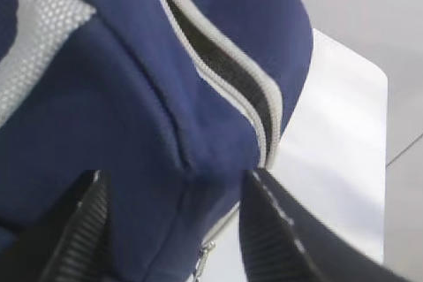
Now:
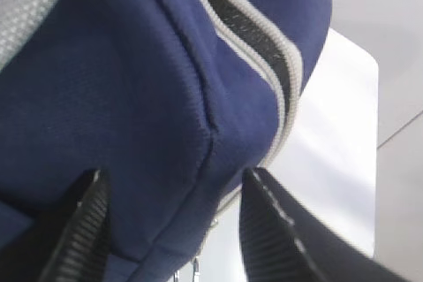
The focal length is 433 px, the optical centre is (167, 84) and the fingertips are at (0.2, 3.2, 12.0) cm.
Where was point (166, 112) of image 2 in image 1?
[147, 154]
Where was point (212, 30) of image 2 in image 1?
[193, 73]
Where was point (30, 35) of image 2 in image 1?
[28, 92]
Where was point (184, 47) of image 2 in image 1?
[159, 99]
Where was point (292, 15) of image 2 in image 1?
[272, 51]
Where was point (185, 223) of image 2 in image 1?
[173, 251]
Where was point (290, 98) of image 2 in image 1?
[271, 130]
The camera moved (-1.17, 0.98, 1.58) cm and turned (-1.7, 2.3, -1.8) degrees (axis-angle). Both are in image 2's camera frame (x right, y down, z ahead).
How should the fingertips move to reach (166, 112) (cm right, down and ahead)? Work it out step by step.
In image 1: (147, 154)
Lens distortion: small
With the camera's turn undone = (147, 154) rotated by (1.7, -2.3, 1.8) degrees = (128, 140)
Shift in x = 128 - 166 = -38 px
Pixels from centre = 128 - 167 = -39 px
Depth = (focal length * move right - pixels from centre * move ahead) / shift = (433 * (-1.17) - (-39) * 1.58) / (-38) = (-506.61 - (-61.62)) / (-38) = -444.99 / (-38) = 11.7 cm
Right of the camera = (x - centre x) * depth / focal length = (166 - 167) * 11.7 / 433 = 0.0 cm
Down from the camera = (y - centre y) * depth / focal length = (112 - 84) * 11.7 / 433 = 0.8 cm
From the fingertips = (right, down, depth) - fingertips = (0.0, 0.8, 11.7) - (0.2, 3.2, 12.0) = (-0.2, -2.4, -0.3) cm
If I closed now, would that point be between the fingertips? no
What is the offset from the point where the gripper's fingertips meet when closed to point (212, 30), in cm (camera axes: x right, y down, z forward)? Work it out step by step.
In image 1: (193, 73)
Lens distortion: small
With the camera's turn undone = (193, 73) rotated by (1.7, -2.3, 1.8) degrees = (176, 61)
Shift in x = 176 - 212 = -36 px
Pixels from centre = 176 - 167 = 9 px
Depth = (focal length * move right - pixels from centre * move ahead) / shift = (433 * (-1.17) - 9 * 1.58) / (-36) = (-506.61 - 14.22) / (-36) = -520.83 / (-36) = 14.5 cm
Right of the camera = (x - centre x) * depth / focal length = (212 - 167) * 14.5 / 433 = 1.5 cm
Down from the camera = (y - centre y) * depth / focal length = (30 - 84) * 14.5 / 433 = -1.8 cm
From the fingertips = (right, down, depth) - fingertips = (1.5, -1.8, 14.5) - (0.2, 3.2, 12.0) = (1.3, -5.0, 2.5) cm
If I closed now, would that point be between the fingertips? no
